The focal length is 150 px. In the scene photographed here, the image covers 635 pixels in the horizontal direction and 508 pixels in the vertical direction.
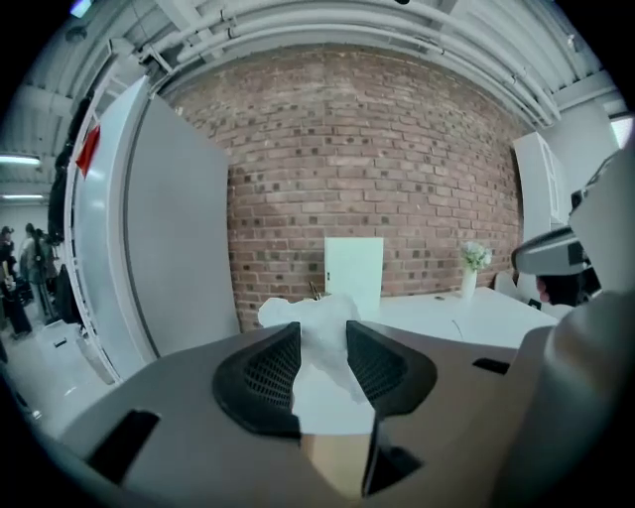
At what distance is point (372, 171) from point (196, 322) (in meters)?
1.029

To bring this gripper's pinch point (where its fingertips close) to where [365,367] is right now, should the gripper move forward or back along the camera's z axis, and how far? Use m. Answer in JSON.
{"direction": "back", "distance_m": 0.035}

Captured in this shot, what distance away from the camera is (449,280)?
2.464 feet

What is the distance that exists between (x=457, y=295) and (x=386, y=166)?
2.790ft

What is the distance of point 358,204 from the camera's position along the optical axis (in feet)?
2.332

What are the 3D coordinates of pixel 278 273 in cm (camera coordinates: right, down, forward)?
(-21.8, 10.1, 77.5)

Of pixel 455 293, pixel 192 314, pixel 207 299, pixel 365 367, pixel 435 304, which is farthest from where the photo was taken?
pixel 455 293

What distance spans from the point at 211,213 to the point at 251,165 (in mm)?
342

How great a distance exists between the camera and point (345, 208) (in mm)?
716

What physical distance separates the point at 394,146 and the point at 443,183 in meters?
0.350

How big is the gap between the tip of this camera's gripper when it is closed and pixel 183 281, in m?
0.558

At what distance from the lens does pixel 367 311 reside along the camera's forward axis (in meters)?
0.639

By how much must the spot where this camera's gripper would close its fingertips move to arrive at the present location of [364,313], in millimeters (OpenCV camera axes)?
(192, 208, 516)

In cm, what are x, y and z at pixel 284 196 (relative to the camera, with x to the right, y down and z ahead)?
(-17.6, -28.7, 71.4)

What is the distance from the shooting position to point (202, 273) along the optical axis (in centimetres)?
51.1

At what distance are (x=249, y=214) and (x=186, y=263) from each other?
40.3 centimetres

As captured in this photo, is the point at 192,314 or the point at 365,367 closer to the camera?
the point at 365,367

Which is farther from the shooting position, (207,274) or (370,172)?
(370,172)

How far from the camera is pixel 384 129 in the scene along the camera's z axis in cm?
63.5

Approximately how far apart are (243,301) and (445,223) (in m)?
1.257

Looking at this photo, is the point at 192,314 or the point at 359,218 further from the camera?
the point at 359,218

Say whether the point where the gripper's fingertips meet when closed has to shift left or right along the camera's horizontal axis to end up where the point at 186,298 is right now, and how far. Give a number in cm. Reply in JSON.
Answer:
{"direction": "left", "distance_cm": 47.4}

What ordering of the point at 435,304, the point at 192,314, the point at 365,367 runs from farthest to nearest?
the point at 435,304 → the point at 192,314 → the point at 365,367

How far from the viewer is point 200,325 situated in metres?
0.469

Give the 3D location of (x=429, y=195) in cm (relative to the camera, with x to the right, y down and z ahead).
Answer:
(59.8, -31.9, 68.5)

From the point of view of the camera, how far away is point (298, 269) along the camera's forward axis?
76.9cm

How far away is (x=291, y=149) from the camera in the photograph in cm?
67.2
